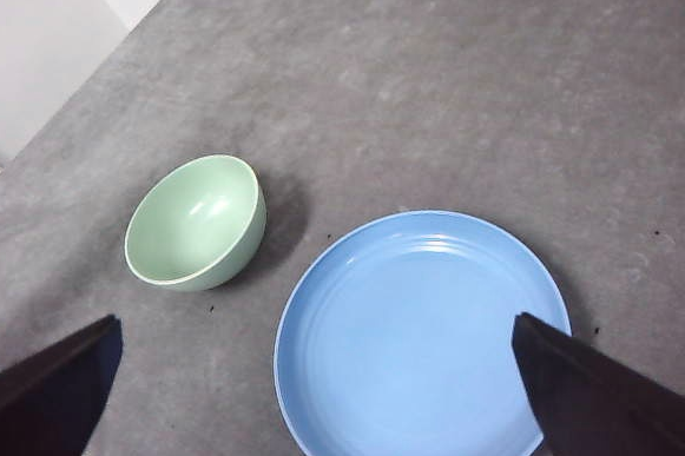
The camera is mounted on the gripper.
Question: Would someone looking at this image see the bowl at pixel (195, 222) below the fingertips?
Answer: no

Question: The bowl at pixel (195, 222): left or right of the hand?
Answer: left

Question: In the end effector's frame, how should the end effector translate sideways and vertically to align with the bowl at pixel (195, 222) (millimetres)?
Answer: left 123 millimetres, then down 140 millimetres

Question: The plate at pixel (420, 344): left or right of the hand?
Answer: right

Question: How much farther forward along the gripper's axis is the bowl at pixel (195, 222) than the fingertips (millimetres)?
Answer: 389 millimetres

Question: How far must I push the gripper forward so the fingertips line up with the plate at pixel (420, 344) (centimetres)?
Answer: 20.6 centimetres

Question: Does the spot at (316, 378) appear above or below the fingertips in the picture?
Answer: below

